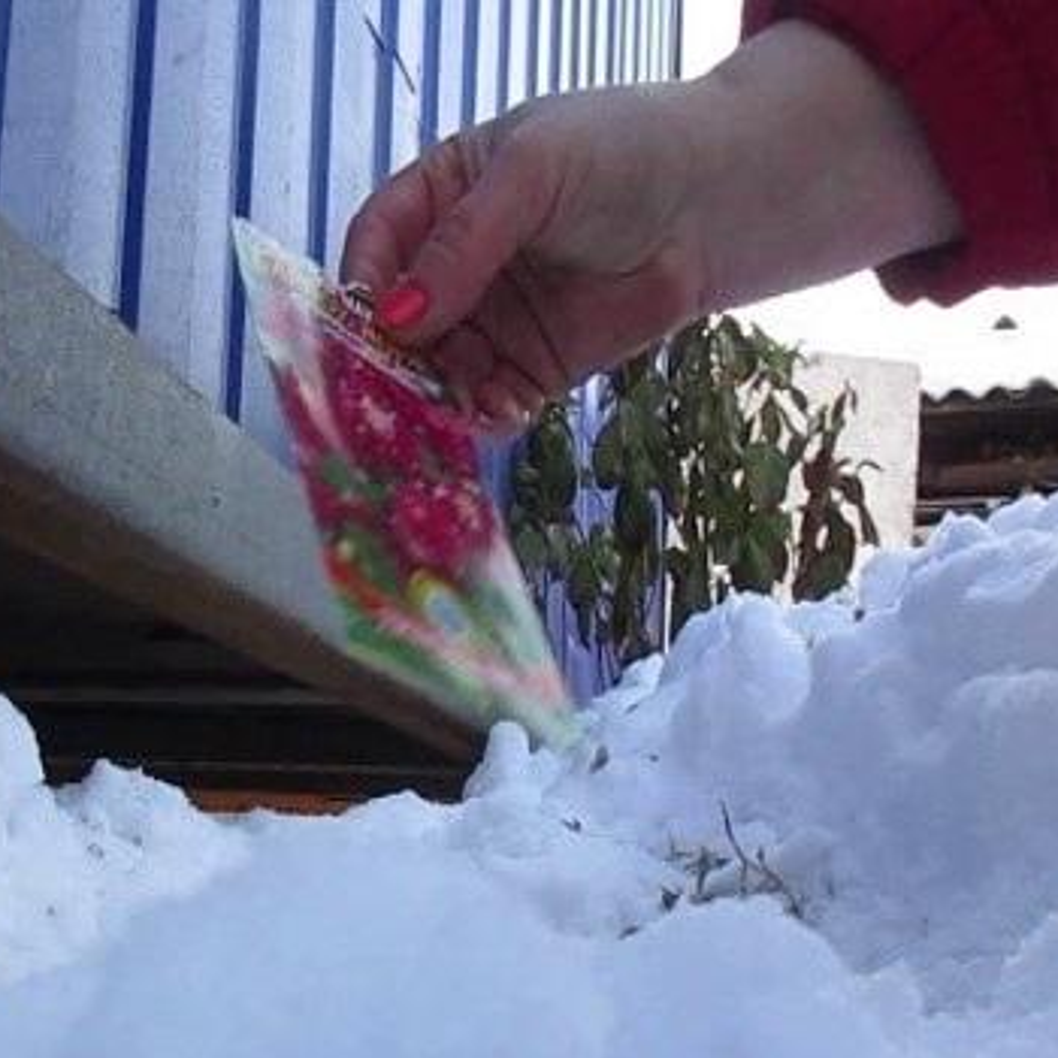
Please estimate the real-world length of the seed packet located at (x=400, y=500), taking its longest visible dimension. Tell me briefly.
close to 165 mm
depth from camera for the seed packet located at (x=400, y=500)
Tell me briefly.
Somewhere near 781 mm.
